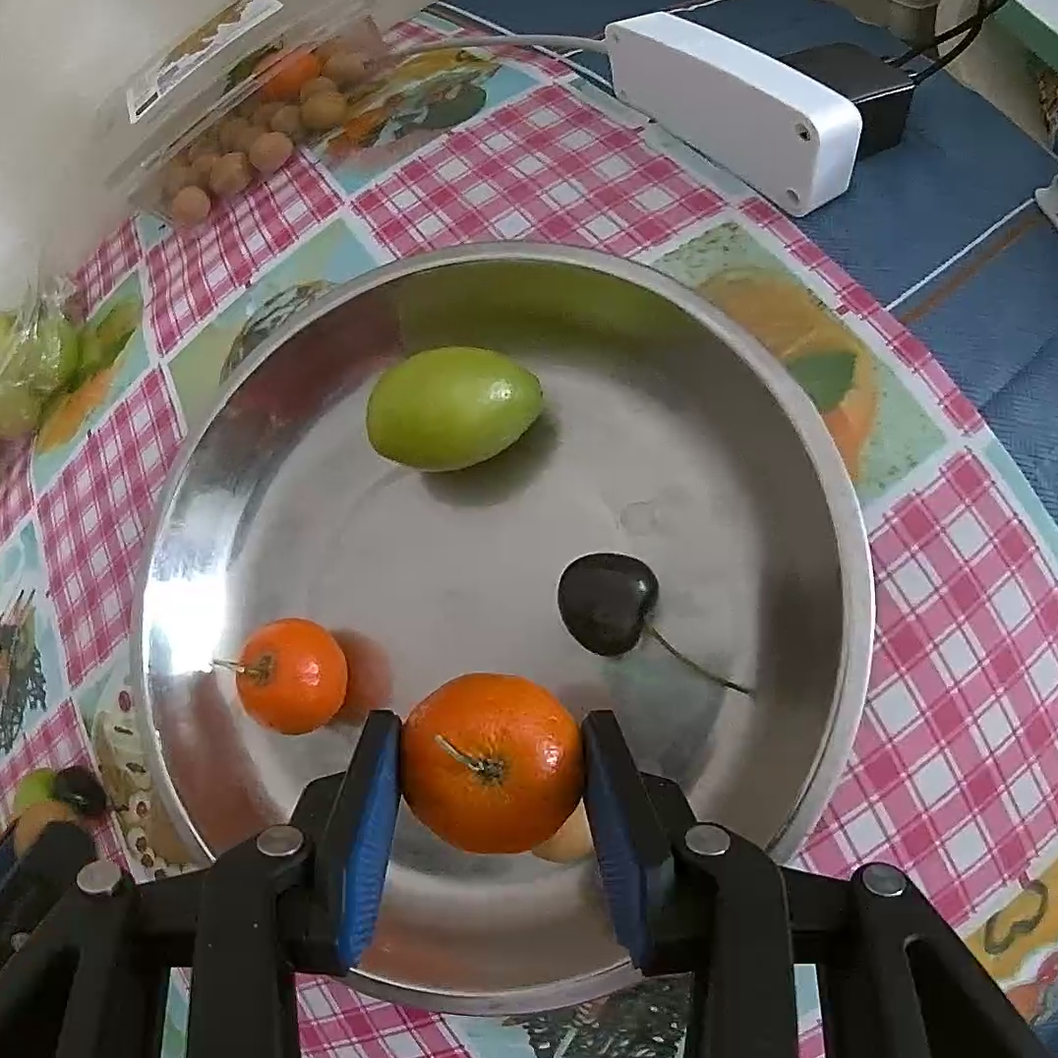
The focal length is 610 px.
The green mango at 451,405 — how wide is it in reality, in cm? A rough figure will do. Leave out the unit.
4
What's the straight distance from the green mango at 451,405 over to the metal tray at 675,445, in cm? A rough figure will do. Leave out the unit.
7
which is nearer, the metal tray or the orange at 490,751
orange
